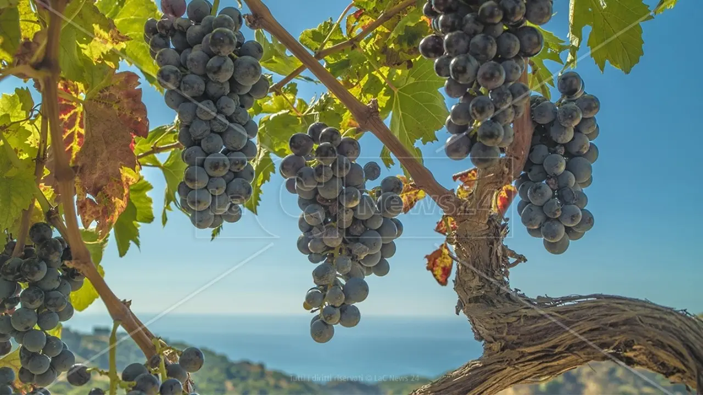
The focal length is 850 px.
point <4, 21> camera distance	594 millimetres
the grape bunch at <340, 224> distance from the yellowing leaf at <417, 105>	182 millimetres
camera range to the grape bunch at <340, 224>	568 millimetres
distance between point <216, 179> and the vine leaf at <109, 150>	125 millimetres
